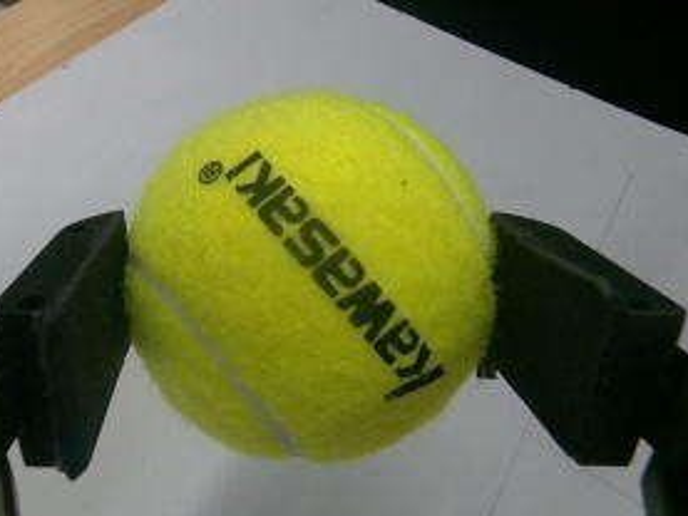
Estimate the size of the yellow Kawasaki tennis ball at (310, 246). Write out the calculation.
Physical size ~ 6.8 cm
Edge pixels: (310, 93), (310, 460)
Size in pixels = 460 - 93 = 367 px
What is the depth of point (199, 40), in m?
0.339
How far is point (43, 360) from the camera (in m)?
0.076
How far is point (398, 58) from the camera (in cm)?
35.3
